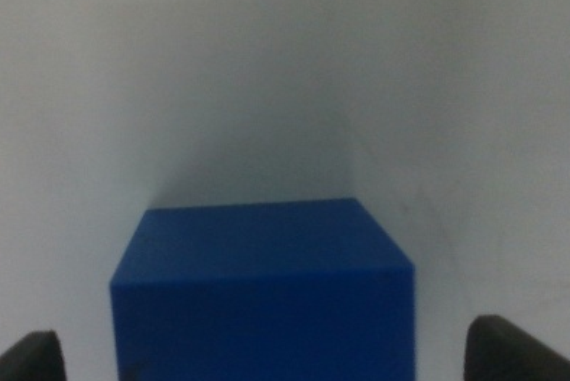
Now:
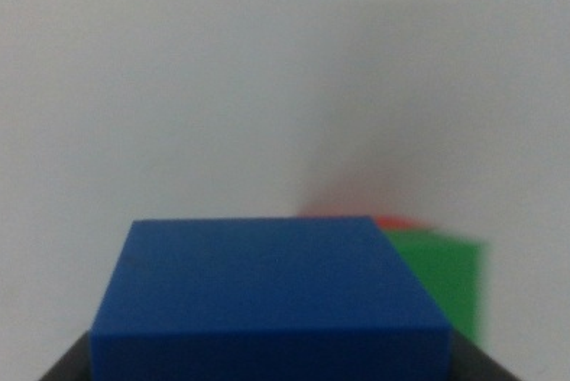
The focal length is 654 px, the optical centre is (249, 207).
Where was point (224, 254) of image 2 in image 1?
moved
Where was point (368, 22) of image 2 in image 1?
out of view
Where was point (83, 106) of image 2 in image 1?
out of view
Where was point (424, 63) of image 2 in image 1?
out of view
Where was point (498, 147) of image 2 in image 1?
out of view
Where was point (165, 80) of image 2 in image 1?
out of view
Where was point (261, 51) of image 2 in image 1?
out of view
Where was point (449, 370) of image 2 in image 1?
on the gripper
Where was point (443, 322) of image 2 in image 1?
on the gripper
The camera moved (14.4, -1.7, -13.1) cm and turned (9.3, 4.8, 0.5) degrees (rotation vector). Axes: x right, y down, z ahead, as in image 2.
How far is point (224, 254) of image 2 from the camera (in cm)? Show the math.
In image 1: it moved, so can't triangulate
Depth: about 14.0 cm
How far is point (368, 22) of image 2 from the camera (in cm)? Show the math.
In image 1: out of view, so can't triangulate
Depth: about 30.4 cm
